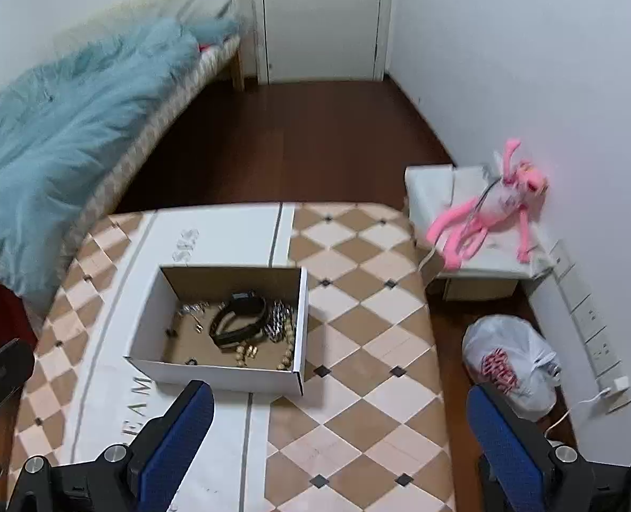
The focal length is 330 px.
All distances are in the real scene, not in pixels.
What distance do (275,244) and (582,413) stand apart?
0.79 metres

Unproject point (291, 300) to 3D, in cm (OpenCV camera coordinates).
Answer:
(-2.9, 5.3, 38.7)

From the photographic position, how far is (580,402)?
1.742ft

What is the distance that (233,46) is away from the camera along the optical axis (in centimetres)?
157.7

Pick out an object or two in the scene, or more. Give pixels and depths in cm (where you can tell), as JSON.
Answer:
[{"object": "wooden bead bracelet", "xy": [289, 352]}, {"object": "white plastic bag", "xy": [507, 365], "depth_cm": 58.0}, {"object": "pink plush toy", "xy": [496, 208], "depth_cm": 78.3}, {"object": "black watch band", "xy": [238, 323]}, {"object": "shallow open cardboard box", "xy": [215, 370], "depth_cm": 27.6}]

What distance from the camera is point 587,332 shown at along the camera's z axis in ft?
1.79

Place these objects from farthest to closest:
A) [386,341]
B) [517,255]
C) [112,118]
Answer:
1. [517,255]
2. [112,118]
3. [386,341]

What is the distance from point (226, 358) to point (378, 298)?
19.7cm

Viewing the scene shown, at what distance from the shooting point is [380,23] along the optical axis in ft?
6.12

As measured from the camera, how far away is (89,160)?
1.812ft

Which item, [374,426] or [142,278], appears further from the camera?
[142,278]

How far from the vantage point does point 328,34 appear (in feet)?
6.35

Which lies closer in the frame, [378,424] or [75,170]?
[378,424]

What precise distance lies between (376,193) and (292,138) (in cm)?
57.6

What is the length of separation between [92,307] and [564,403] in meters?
1.03

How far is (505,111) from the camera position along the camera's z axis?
32.97 inches

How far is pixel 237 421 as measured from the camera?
0.988 ft

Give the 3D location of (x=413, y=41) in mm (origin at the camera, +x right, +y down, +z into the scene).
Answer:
(532, -1276, 1553)
